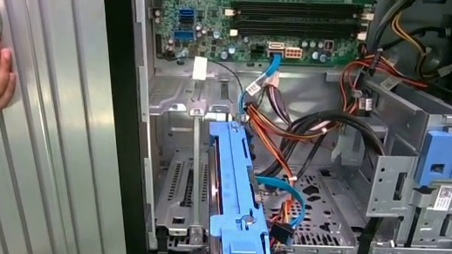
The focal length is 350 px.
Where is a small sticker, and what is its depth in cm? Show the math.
Position in the image: (445, 195)
Edges: (440, 210), (448, 185)
Size in the image = sqrt((448 - 440)**2 + (210 - 185)**2) = 26 px
Actual size ~ 2.4 cm
Distance = focal length * actual size / size in the image = 350 * 2.4 / 26 = 32.3 cm
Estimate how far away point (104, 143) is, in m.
0.473
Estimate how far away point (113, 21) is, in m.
0.243
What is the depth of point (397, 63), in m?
0.412
